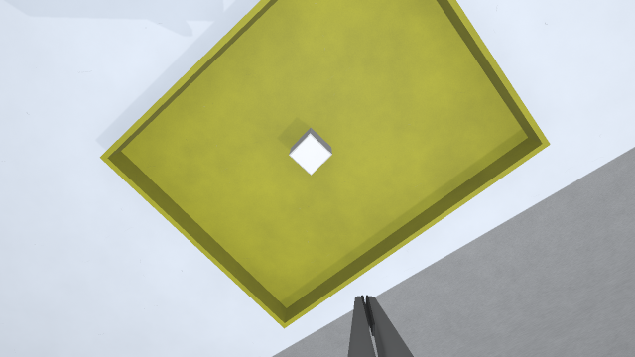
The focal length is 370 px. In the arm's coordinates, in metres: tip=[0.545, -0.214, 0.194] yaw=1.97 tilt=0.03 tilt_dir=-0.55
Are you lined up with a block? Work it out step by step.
Block: at (311, 151)
Going straight down, the gripper lands at: (337, 144)
Gap right in the picture ≈ -0.024 m
Gap up in the picture ≈ 0.000 m
Picture right, in the arm's axes = (cos(yaw), sin(yaw)) = (cos(1.97), sin(1.97)) = (-0.389, 0.921)
Picture up, in the arm's axes = (-sin(yaw), cos(yaw)) = (-0.921, -0.389)
Move = gap right * picture right + gap up * picture up = -0.024 * (-0.389, 0.921) + 0.000 * (-0.921, -0.389) = (0.009, -0.022) m
New position = tip + move = (0.545, -0.214) + (0.009, -0.022) = (0.554, -0.236) m
Length of the move = sqrt(0.009^2 + (-0.022)^2) = 0.024 m
Lined up (within 0.02 m)? 0.024 >= 0.02, so no
